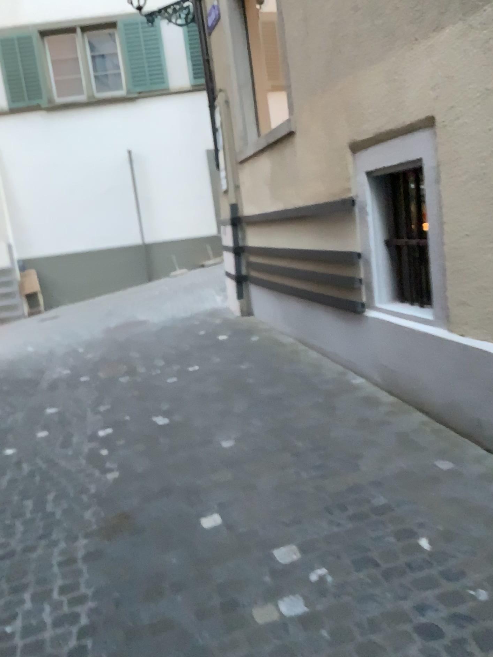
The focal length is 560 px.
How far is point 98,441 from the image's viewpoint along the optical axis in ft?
12.7

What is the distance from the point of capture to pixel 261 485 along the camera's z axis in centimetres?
288

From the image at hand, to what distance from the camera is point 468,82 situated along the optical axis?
2519mm

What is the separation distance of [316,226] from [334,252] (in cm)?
45

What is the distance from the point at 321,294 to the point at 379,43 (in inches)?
82.4

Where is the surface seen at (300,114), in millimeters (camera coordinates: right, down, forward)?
(439, -1739, 4542)

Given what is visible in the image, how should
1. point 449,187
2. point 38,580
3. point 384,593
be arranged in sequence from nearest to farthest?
1. point 384,593
2. point 38,580
3. point 449,187

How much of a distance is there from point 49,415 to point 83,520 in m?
2.01

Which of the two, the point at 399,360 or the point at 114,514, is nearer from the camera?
the point at 114,514

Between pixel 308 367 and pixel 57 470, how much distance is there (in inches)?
83.5

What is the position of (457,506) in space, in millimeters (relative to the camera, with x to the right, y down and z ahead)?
(893, 754, 2392)

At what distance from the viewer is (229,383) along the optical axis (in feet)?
15.2

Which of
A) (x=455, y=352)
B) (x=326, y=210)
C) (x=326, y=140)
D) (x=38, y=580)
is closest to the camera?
(x=38, y=580)

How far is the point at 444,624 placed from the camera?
1.79m

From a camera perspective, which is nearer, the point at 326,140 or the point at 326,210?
the point at 326,140

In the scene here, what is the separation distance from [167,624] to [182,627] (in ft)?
0.21

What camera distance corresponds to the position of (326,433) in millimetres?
3367

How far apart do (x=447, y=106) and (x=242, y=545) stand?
2.24 meters

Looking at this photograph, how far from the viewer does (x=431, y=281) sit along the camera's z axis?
328cm

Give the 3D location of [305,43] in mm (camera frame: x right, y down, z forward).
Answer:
(444, -2130, 4178)

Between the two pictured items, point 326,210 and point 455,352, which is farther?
point 326,210

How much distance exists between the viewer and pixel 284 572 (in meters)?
2.17

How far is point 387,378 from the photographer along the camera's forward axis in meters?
3.82
